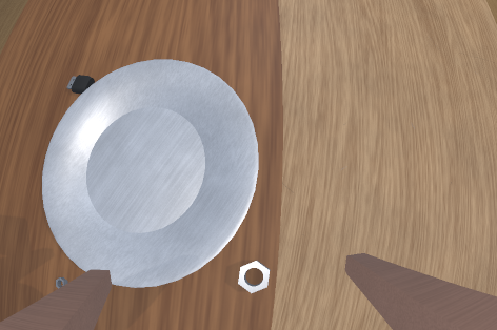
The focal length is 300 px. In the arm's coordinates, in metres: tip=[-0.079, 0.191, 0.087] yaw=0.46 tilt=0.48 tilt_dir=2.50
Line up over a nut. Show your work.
Nut: pixel (246, 283)
Where the gripper would land: (252, 264)
Gap right in the picture ≈ -0.004 m
Gap up in the picture ≈ -0.013 m
Picture right, in the arm's axes = (cos(yaw), sin(yaw)) = (cos(0.46), sin(0.46)) = (0.896, 0.444)
Picture up, in the arm's axes = (-sin(yaw), cos(yaw)) = (-0.444, 0.896)
Move = gap right * picture right + gap up * picture up = -0.004 * (0.896, 0.444) + (-0.013) * (-0.444, 0.896) = (0.002, -0.013) m
Target = tip + move = (-0.079, 0.191) + (0.002, -0.013) = (-0.077, 0.178) m
Length of the move = sqrt(0.002^2 + (-0.013)^2) = 0.013 m
Lined up before the move (within 0.02 m)? 0.013 < 0.02, so yes
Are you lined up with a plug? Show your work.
Plug: pixel (80, 83)
Where the gripper would land: (252, 264)
Gap right in the picture ≈ -0.149 m
Gap up in the picture ≈ 0.166 m
Picture right, in the arm's axes = (cos(yaw), sin(yaw)) = (cos(0.46), sin(0.46)) = (0.896, 0.444)
Picture up, in the arm's axes = (-sin(yaw), cos(yaw)) = (-0.444, 0.896)
Move = gap right * picture right + gap up * picture up = -0.149 * (0.896, 0.444) + 0.166 * (-0.444, 0.896) = (-0.207, 0.083) m
Target = tip + move = (-0.079, 0.191) + (-0.207, 0.083) = (-0.286, 0.274) m
Length of the move = sqrt((-0.207)^2 + 0.083^2) = 0.223 m
Lined up (within 0.02 m)? 0.223 >= 0.02, so no
